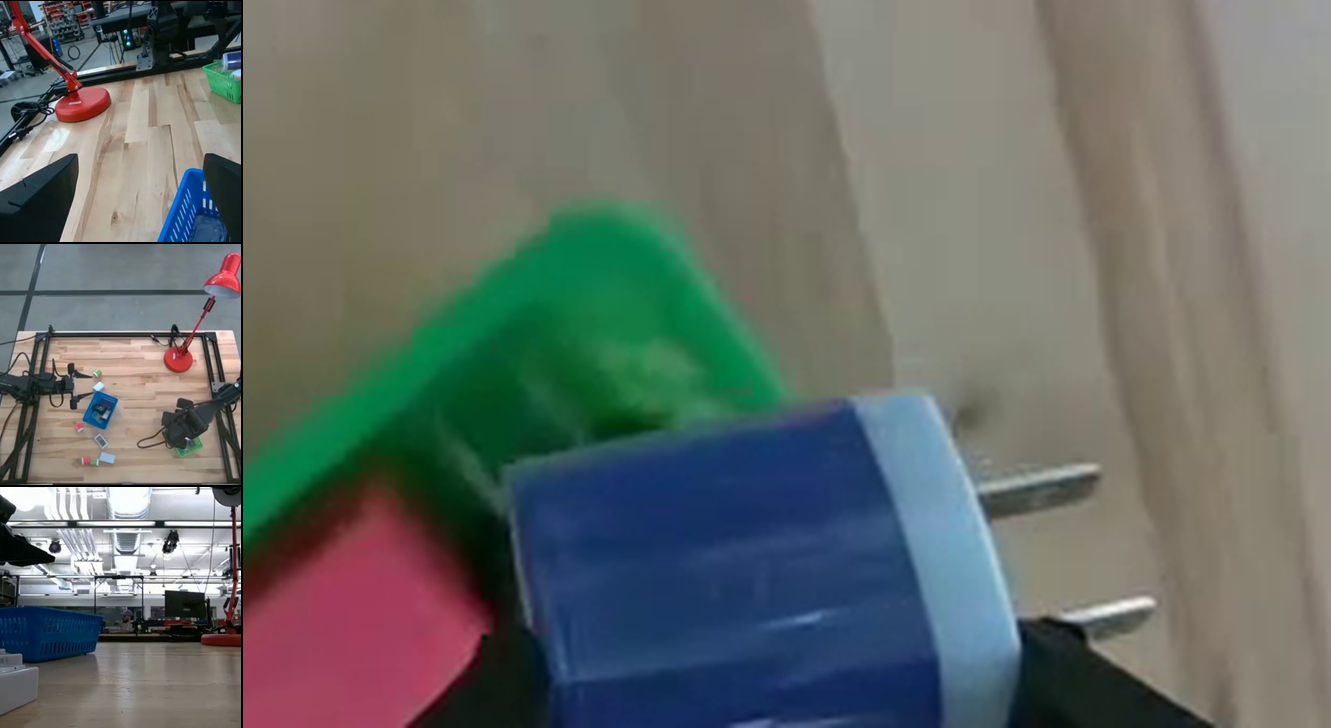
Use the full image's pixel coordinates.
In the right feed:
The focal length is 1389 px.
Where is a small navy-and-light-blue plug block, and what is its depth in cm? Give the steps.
Location: (755, 615)
Opposite edges: (546, 660), (996, 564)
Size in the image = sqrt((996 - 546)^2 + (660 - 564)^2) = 460 px
Actual size ≈ 3.3 cm
Depth = focal length * actual size / size in the image = 1389 * 3.3 / 460 = 10.0 cm
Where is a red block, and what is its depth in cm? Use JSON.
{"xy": [335, 662], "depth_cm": 16.0}
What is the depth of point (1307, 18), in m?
0.197
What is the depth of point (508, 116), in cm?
18.2
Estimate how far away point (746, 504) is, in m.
0.105
